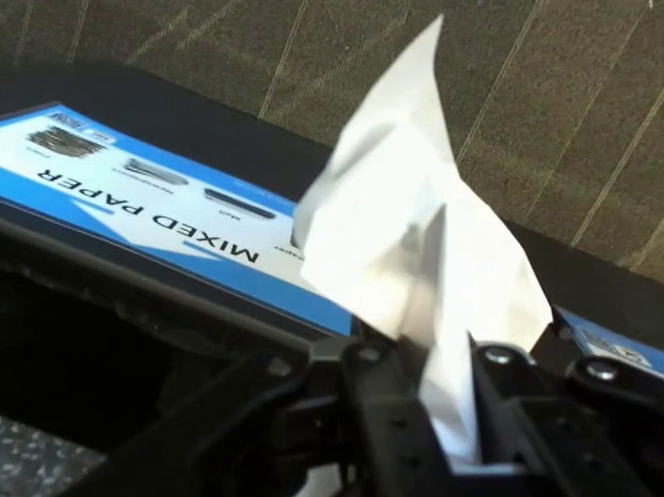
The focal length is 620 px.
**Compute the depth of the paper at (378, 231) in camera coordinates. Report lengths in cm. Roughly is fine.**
15cm.

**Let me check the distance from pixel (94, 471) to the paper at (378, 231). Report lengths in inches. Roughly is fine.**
3in.

